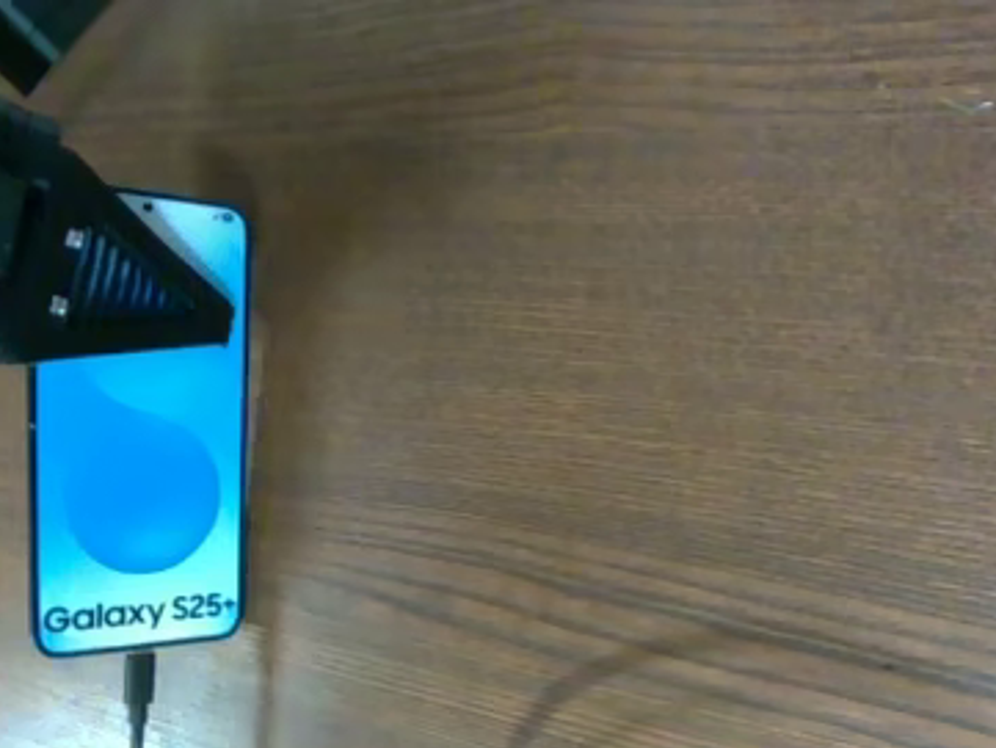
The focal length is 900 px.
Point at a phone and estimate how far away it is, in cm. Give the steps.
Pixel: (139, 415)
Edge pixels: (31, 423), (244, 423)
Apparent size = 244 − 31 = 213 px
Real size ≈ 7.2 cm
Depth = focal length × real size / apparent size = 900 × 7.2 / 213 = 30.4 cm
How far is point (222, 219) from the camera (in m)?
0.316
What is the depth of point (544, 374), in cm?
28.9
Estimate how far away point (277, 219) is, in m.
0.338
